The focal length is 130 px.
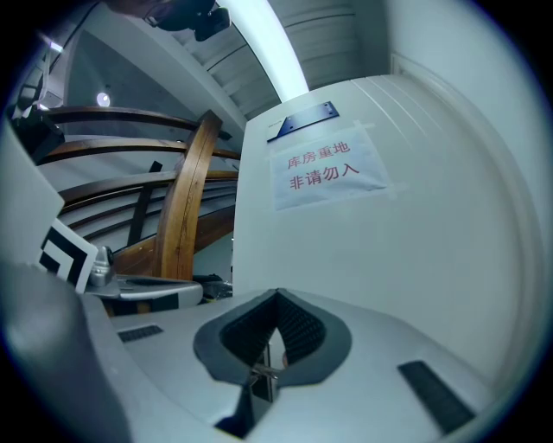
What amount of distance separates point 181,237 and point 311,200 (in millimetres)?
555

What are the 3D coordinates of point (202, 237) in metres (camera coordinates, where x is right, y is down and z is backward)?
(-0.472, 0.093, -0.746)

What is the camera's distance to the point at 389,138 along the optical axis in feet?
0.819

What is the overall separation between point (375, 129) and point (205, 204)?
2577 mm

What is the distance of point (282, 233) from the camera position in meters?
0.333

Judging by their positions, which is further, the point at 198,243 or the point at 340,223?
the point at 198,243

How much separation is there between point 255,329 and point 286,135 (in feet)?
1.711

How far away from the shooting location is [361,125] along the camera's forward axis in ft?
0.965

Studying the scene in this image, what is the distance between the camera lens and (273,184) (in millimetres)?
386

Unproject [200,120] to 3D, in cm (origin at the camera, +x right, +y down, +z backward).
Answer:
(-55.7, -72.6, -70.7)

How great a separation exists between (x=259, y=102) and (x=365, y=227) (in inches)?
50.22

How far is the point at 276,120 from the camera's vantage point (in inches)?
18.73

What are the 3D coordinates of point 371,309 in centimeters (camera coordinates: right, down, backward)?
(18.3, 17.1, -19.8)

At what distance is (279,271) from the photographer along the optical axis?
310 millimetres

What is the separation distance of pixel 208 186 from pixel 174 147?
201.2 cm

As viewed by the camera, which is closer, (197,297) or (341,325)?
(341,325)

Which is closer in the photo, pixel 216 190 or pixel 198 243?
pixel 198 243

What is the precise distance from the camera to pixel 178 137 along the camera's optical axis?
151.3cm

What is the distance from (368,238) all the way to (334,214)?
0.294 ft

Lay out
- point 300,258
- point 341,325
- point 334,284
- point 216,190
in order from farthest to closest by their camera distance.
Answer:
point 216,190
point 300,258
point 334,284
point 341,325

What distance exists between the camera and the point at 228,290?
3.093ft

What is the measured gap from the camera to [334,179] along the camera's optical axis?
0.300m

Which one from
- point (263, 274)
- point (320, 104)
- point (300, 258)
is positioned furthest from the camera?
point (320, 104)
